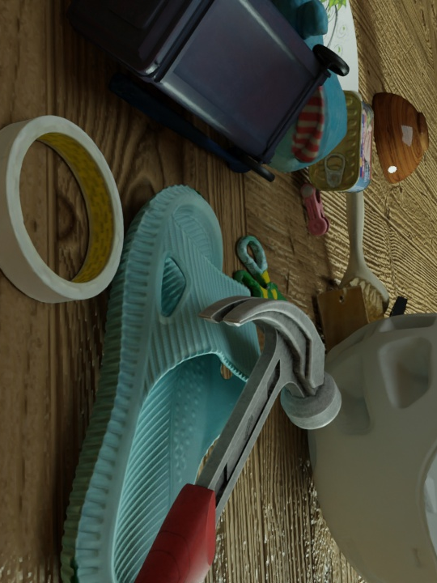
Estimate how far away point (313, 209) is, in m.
0.778
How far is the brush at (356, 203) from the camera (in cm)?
82.7
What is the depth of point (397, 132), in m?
1.159
